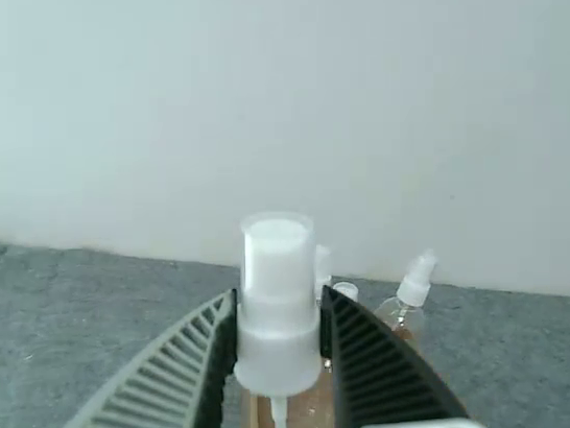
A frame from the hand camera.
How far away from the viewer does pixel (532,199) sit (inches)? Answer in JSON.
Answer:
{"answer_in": 23.6}
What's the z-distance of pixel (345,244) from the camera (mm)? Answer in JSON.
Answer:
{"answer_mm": 640}
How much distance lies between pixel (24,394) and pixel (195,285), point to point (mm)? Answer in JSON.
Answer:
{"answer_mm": 195}
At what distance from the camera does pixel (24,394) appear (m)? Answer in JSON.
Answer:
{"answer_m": 0.401}
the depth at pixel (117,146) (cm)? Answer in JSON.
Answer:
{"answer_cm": 54.6}
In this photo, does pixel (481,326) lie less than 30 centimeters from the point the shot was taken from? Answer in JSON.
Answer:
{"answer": false}
